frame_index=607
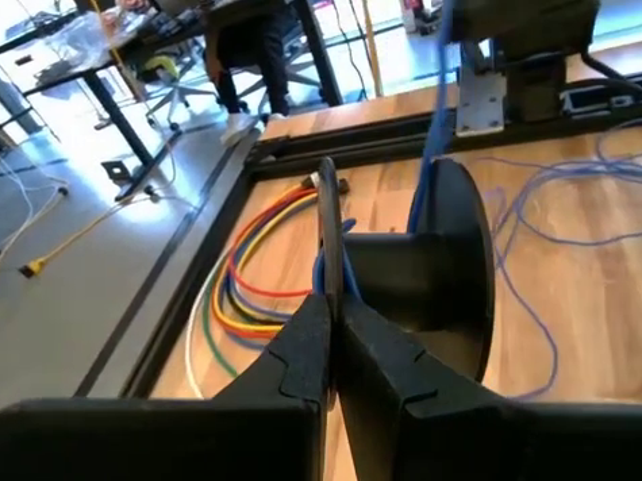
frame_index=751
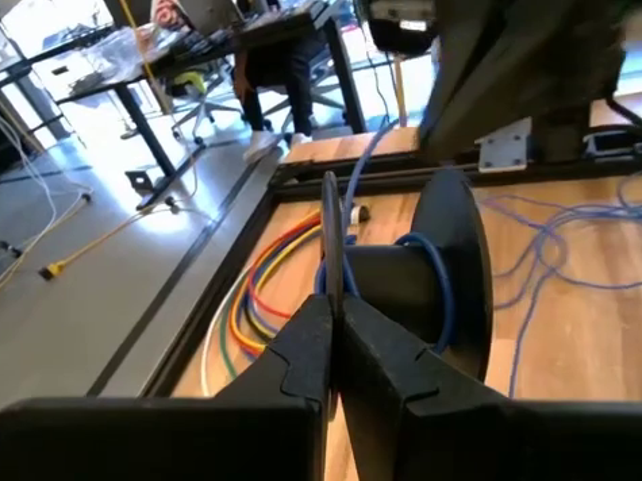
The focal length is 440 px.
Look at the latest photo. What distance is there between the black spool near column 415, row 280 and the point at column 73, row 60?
2.8 m
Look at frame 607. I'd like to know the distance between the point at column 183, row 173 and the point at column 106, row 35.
0.9 m
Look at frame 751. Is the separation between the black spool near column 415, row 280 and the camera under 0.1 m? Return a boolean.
false
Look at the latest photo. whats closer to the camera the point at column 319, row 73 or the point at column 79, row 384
the point at column 79, row 384
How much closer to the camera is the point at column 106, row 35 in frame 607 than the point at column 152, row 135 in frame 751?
0.8 m
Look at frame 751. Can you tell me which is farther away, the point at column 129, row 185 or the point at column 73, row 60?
the point at column 129, row 185
